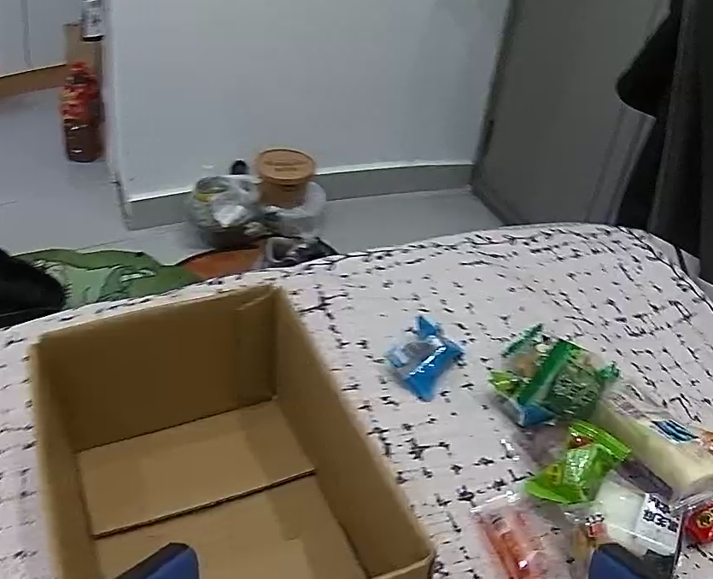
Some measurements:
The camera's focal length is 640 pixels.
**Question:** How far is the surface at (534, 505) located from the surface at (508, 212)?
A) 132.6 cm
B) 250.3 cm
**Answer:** A

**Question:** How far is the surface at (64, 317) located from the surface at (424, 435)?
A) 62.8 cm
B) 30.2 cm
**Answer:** B

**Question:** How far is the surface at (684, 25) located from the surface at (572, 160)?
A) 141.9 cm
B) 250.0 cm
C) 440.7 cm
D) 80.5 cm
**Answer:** D

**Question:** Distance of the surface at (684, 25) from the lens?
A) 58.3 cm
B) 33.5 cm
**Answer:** A

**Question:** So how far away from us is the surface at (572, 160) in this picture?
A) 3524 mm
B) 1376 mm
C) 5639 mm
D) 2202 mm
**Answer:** B

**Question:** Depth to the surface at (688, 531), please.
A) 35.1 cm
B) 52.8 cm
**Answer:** A

